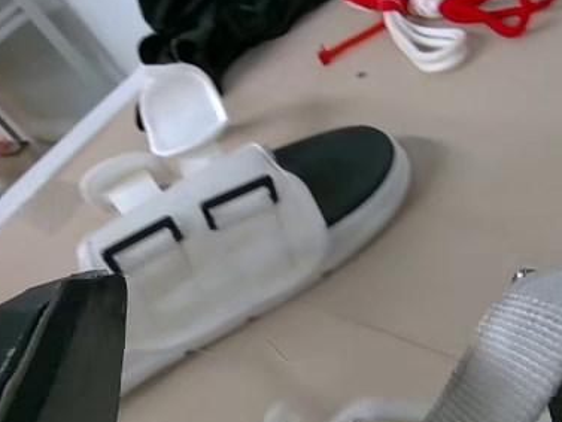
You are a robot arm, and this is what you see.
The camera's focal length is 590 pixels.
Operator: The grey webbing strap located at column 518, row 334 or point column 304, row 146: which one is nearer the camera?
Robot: the grey webbing strap located at column 518, row 334
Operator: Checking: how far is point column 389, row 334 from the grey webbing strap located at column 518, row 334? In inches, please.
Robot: 5.7 in
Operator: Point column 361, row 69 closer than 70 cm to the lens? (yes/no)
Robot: yes
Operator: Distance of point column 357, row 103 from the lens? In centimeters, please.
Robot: 38.1 cm
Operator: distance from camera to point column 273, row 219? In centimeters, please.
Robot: 24.4 cm
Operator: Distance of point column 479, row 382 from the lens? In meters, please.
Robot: 0.079 m
